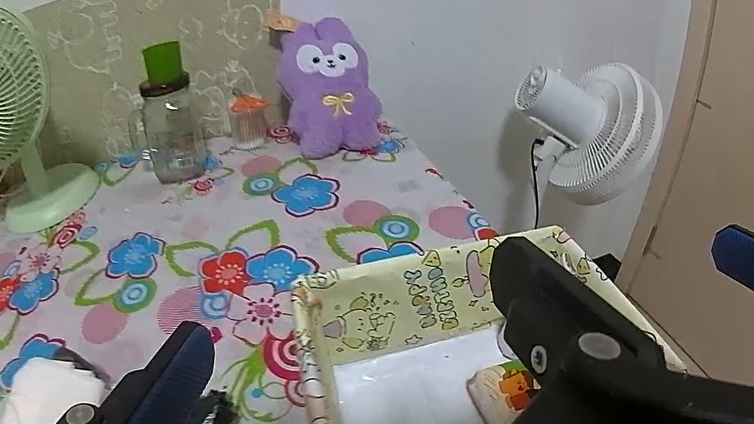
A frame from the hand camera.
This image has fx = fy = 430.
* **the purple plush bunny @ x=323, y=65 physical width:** 0.12 metres
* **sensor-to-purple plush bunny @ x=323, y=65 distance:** 0.59 metres
